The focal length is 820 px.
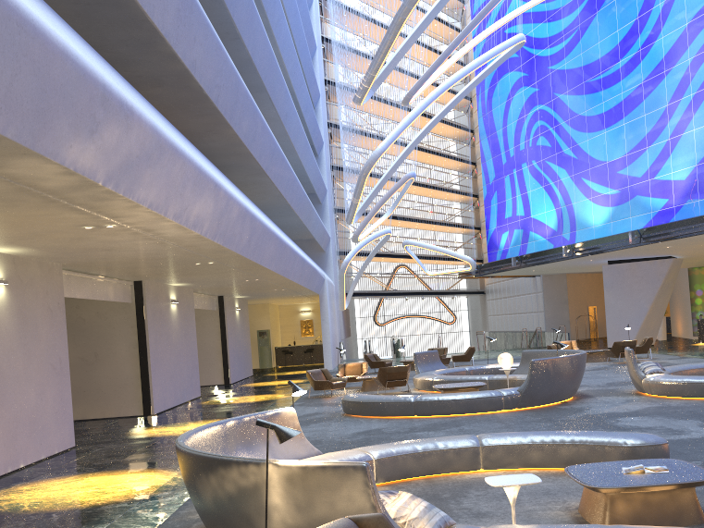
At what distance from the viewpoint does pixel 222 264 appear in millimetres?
18125

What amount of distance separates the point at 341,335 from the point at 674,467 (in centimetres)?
4047

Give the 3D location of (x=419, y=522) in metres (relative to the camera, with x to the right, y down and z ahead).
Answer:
(0.45, 1.72, 5.32)

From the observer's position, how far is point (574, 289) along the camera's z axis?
51504 mm

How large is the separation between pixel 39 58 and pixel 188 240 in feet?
23.7

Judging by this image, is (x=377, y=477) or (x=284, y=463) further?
(x=377, y=477)

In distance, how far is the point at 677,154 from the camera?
99.5 feet

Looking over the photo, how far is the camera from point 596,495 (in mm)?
7009

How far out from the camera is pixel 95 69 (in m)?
7.43

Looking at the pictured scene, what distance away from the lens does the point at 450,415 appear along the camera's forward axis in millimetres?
15829

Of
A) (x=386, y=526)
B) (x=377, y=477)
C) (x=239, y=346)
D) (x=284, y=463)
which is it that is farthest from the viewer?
(x=239, y=346)

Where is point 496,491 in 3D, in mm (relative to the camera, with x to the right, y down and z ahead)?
(1548, 2440, 8589)

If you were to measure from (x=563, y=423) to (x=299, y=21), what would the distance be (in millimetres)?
24717

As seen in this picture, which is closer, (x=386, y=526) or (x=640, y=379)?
(x=386, y=526)

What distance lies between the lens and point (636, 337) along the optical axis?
36.8m

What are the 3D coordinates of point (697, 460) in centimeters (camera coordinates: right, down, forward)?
(409, 232, 938)

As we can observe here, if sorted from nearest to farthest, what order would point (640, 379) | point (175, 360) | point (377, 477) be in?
point (377, 477) < point (640, 379) < point (175, 360)

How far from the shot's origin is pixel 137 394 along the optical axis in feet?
68.5

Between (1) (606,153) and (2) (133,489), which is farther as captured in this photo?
(1) (606,153)

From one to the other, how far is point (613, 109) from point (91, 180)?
29941 millimetres

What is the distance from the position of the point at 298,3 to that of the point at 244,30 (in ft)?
64.2

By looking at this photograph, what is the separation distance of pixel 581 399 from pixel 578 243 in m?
18.3

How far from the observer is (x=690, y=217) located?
27317mm
